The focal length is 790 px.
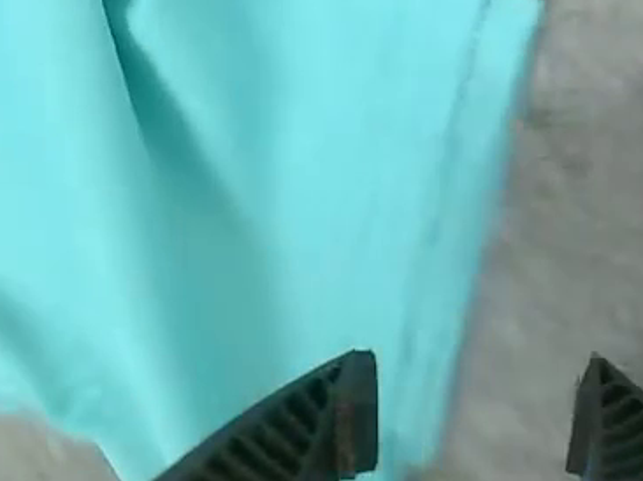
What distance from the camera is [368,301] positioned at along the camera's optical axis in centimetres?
19.9

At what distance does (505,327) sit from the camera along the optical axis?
200mm

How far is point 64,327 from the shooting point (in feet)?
0.659

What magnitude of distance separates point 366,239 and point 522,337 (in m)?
0.048

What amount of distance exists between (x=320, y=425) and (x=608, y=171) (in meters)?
0.119

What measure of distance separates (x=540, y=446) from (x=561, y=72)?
9.7 cm

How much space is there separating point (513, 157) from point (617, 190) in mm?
29

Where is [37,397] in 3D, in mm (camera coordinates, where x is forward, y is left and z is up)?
(201, 67, -38)

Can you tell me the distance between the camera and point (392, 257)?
0.650ft

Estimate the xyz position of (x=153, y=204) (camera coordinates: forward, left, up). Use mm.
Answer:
(195, 39, 9)

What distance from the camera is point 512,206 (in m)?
0.197

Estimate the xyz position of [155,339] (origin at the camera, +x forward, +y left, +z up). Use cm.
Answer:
(19.9, 4.0, -2.4)

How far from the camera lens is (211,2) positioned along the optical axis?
0.193 metres

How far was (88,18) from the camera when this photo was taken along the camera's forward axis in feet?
0.616

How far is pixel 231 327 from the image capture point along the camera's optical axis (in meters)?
0.200

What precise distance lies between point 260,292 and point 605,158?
0.307 ft

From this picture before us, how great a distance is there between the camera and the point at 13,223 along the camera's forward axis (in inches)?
7.72

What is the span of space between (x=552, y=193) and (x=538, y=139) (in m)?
0.014
